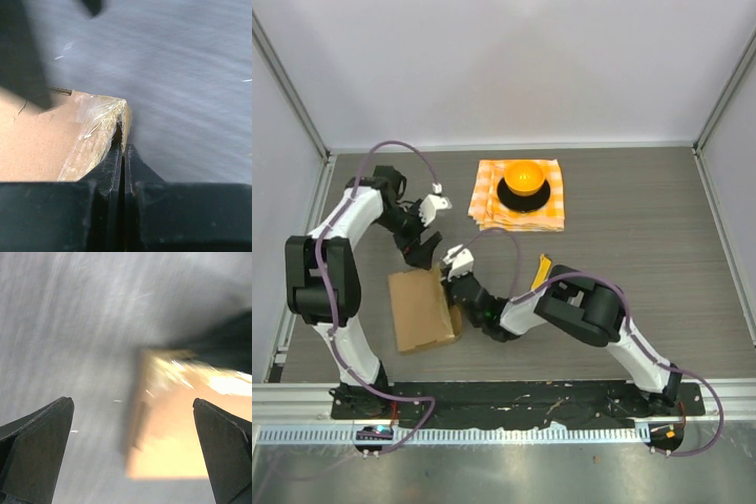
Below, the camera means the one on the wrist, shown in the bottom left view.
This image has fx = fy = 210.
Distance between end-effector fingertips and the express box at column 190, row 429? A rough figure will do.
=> 0.12 metres
